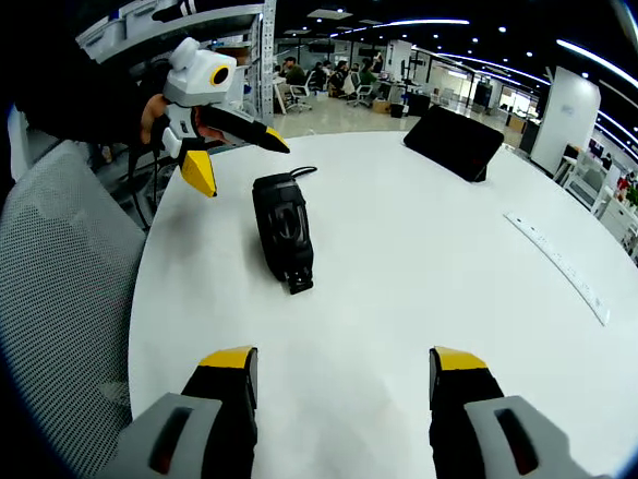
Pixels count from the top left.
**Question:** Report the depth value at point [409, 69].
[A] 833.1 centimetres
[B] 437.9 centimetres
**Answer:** [B]

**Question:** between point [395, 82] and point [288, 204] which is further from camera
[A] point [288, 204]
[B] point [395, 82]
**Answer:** [B]

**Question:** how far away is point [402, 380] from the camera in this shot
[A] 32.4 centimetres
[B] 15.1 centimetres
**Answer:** [B]

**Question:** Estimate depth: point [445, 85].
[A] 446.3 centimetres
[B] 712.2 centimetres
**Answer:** [A]

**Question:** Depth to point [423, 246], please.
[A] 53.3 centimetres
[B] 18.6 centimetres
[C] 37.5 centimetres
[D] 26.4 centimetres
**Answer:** [D]

